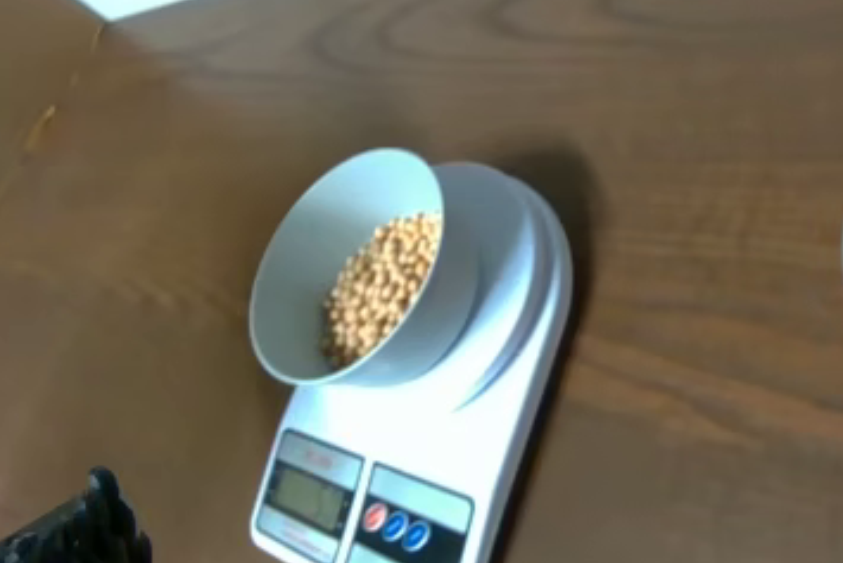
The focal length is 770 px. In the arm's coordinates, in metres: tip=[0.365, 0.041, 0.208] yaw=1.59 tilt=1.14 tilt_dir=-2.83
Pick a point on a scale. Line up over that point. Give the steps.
Scale: at (459, 464)
Spot straight below the gripper: below the image
Error right in the image ≈ -0.139 m
Error up in the image ≈ 0.095 m
Image right, in the arm's axes = (cos(yaw), sin(yaw)) = (cos(1.59), sin(1.59)) = (-0.019, 1.000)
Image up, in the arm's axes = (-sin(yaw), cos(yaw)) = (-1.000, -0.019)
Move = error right × image right + error up × image up = -0.139 × (-0.019, 1.000) + 0.095 × (-1.000, -0.019) = (-0.092, -0.141) m
New position = tip + move = (0.365, 0.041) + (-0.092, -0.141) = (0.273, -0.100) m
Length of the move = √((-0.092)² + (-0.141)²) = 0.168 m
Lined up to begin with (within 0.02 m)? 0.168 ≥ 0.02, so no
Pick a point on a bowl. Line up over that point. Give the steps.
Bowl: at (295, 276)
Spot straight below the gripper: below the image
Error right in the image ≈ -0.211 m
Error up in the image ≈ 0.192 m
Image right, in the arm's axes = (cos(yaw), sin(yaw)) = (cos(1.59), sin(1.59)) = (-0.019, 1.000)
Image up, in the arm's axes = (-sin(yaw), cos(yaw)) = (-1.000, -0.019)
Move = error right × image right + error up × image up = -0.211 × (-0.019, 1.000) + 0.192 × (-1.000, -0.019) = (-0.188, -0.215) m
New position = tip + move = (0.365, 0.041) + (-0.188, -0.215) = (0.177, -0.174) m
Length of the move = √((-0.188)² + (-0.215)²) = 0.286 m
Lined up to begin with (within 0.02 m)? 0.286 ≥ 0.02, so no
